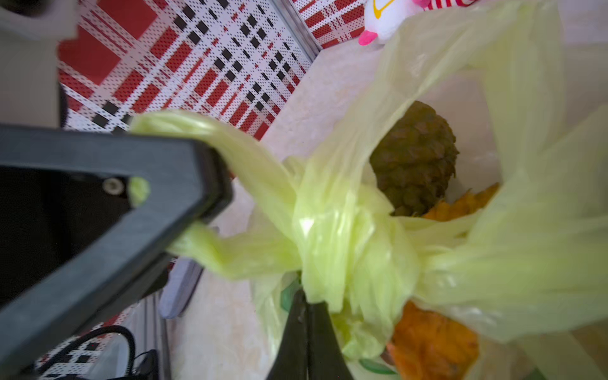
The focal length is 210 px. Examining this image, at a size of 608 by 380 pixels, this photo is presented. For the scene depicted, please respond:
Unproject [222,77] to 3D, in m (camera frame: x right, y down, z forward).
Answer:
(-0.214, -0.262, 0.544)

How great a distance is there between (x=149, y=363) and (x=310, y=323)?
1.468 feet

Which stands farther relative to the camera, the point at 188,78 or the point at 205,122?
the point at 188,78

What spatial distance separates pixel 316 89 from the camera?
507 mm

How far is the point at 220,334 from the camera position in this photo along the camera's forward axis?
0.303 metres

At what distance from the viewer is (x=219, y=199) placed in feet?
0.198

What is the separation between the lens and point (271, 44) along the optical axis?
23.46 inches

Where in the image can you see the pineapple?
(414, 157)

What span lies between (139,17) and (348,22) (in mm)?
463

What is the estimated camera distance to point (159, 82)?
0.473 m

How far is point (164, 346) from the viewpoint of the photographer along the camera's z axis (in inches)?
14.48

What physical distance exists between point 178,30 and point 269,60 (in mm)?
222

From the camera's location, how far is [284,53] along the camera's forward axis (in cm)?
62.4

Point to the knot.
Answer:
(331, 236)

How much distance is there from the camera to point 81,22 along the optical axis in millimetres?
387

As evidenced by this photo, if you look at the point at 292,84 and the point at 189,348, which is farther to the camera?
the point at 292,84

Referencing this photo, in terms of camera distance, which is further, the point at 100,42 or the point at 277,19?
the point at 277,19

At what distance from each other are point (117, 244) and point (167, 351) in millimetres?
434

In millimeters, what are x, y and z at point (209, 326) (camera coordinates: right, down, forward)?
(-147, 198, 324)
